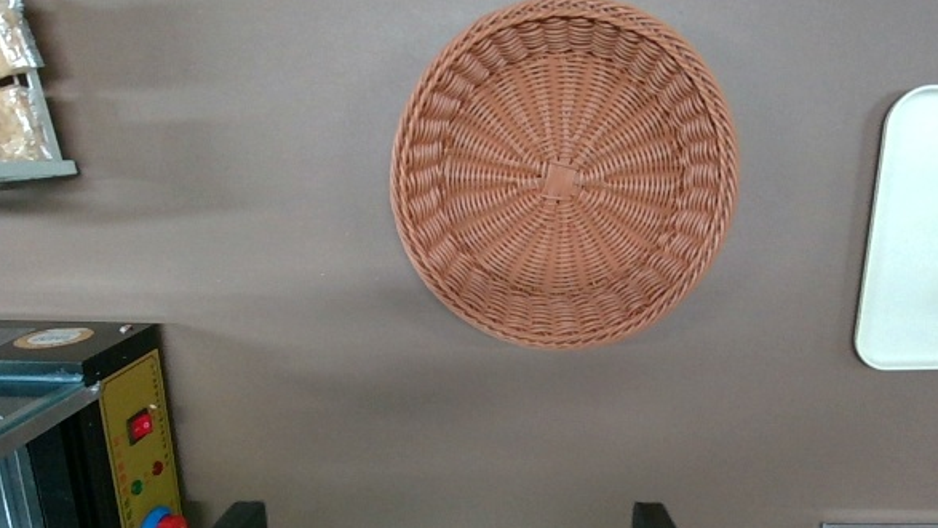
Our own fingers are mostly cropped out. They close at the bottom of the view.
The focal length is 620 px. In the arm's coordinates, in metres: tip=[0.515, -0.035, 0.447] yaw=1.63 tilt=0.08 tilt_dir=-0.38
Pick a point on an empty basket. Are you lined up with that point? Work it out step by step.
Empty basket: at (566, 170)
Spot straight below the gripper: (501, 259)
Offset right in the picture ≈ 0.059 m
Offset up in the picture ≈ 0.082 m
Picture right, in the arm's axes = (cos(yaw), sin(yaw)) = (cos(1.63), sin(1.63)) = (-0.059, 0.998)
Picture up, in the arm's axes = (-sin(yaw), cos(yaw)) = (-0.998, -0.059)
Move = offset right · picture right + offset up · picture up = 0.059 · (-0.059, 0.998) + 0.082 · (-0.998, -0.059) = (-0.085, 0.054) m
New position = tip + move = (0.515, -0.035) + (-0.085, 0.054) = (0.430, 0.019) m
Distance to move = √((-0.085)² + 0.054²) = 0.101 m
Lined up (within 0.02 m)? 0.101 ≥ 0.02, so no
